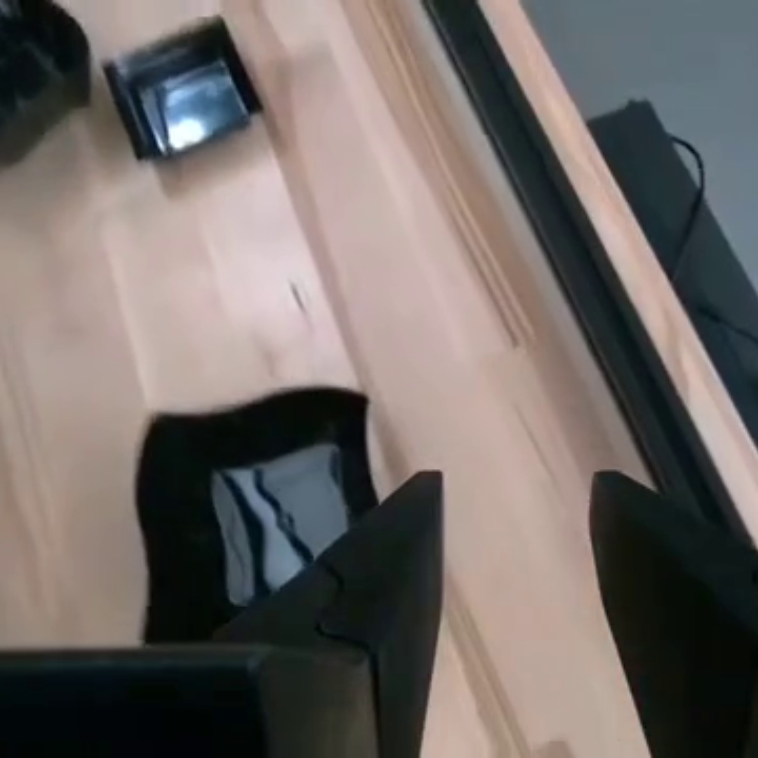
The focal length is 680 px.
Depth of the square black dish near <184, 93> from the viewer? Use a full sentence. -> In this image, the depth of the square black dish near <184, 93> is roughly 31.9 centimetres.
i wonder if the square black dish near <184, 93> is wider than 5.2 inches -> No.
